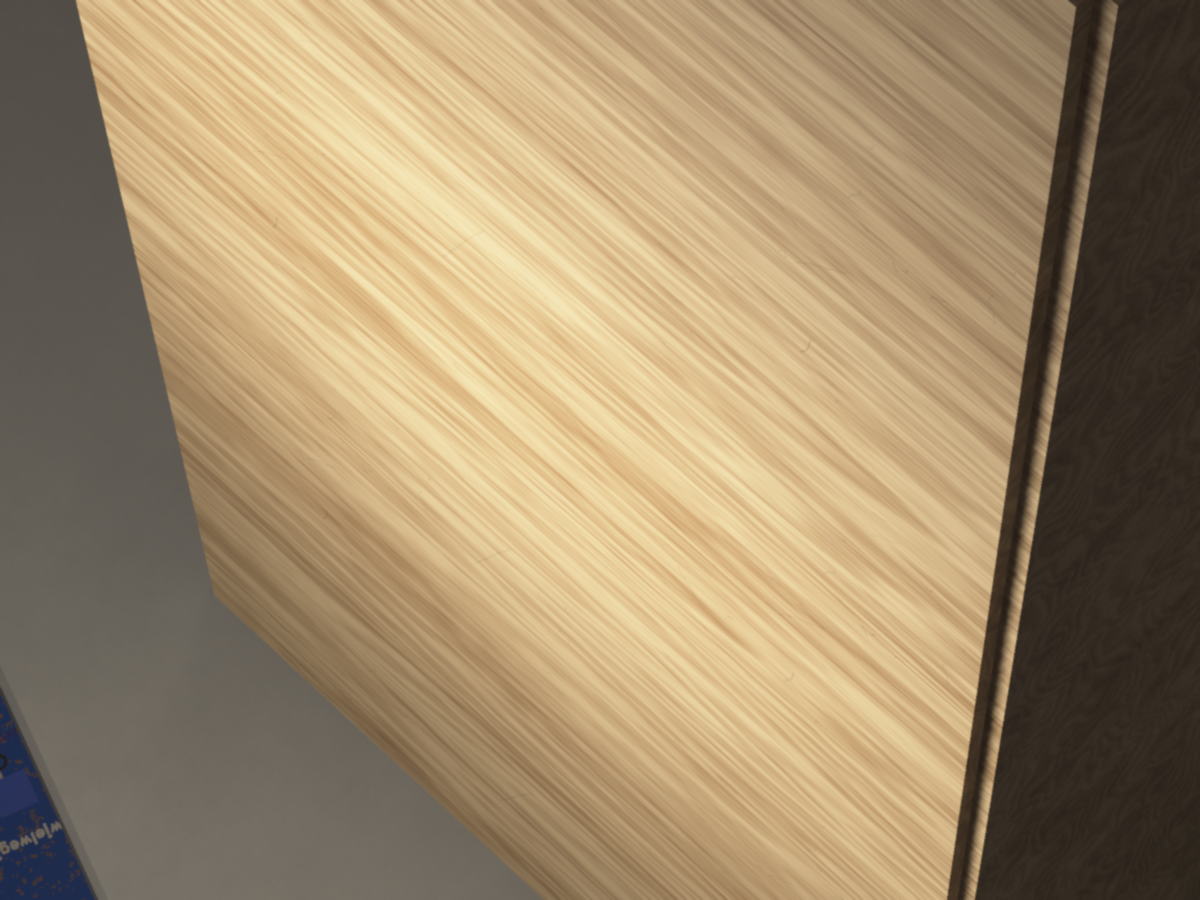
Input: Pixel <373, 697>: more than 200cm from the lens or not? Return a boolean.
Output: false
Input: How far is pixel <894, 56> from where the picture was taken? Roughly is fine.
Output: 62cm
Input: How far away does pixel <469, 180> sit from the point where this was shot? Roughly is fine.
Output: 79cm
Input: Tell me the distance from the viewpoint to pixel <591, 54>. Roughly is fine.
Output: 71cm
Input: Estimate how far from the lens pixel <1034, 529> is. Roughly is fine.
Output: 72cm
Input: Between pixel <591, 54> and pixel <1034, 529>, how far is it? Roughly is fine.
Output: 10cm
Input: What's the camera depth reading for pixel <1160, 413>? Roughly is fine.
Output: 73cm
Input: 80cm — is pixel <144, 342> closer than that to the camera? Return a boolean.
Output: false
